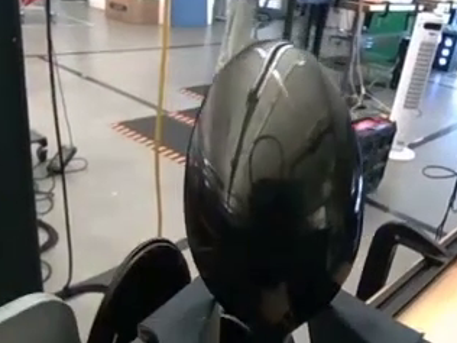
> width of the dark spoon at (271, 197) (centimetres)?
Approximately 3.3 centimetres.
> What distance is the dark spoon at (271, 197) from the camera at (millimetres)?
Approximately 79 millimetres.
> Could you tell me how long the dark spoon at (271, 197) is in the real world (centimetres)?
Approximately 5.4 centimetres.
